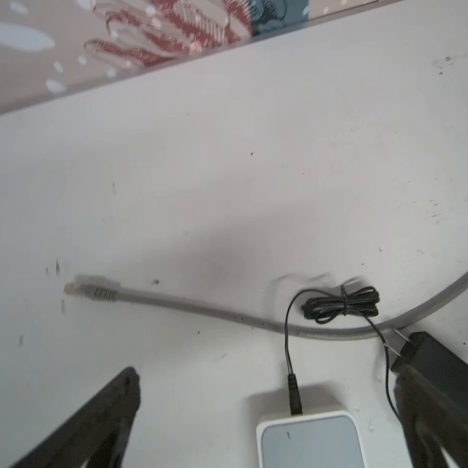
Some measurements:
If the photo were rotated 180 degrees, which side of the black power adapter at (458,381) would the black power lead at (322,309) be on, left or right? Right
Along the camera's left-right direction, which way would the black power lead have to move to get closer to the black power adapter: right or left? Right
